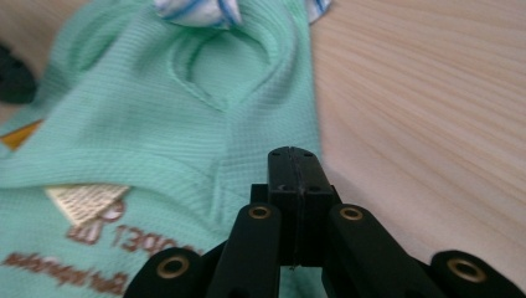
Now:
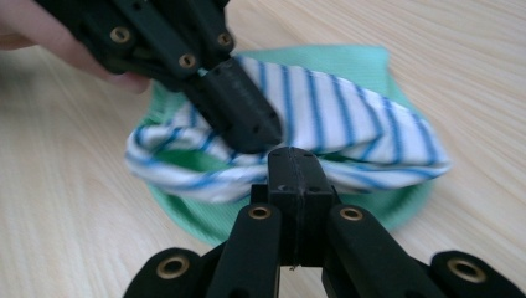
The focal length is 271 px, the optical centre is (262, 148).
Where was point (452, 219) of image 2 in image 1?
hidden
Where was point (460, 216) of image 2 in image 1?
hidden
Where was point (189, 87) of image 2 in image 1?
out of view
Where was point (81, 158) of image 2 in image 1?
out of view
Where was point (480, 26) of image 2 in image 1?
out of view
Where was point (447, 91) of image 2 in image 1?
[333, 52]
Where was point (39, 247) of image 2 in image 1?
out of view
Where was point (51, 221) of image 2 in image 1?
out of view
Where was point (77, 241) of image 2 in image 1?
out of view
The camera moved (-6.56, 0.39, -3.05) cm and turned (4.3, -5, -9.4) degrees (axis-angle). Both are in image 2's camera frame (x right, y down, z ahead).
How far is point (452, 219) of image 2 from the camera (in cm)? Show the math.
In image 1: hidden, so can't triangulate
Estimated depth ≈ 14.2 cm
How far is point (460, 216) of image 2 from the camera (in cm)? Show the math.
In image 1: hidden, so can't triangulate
Estimated depth ≈ 14.3 cm
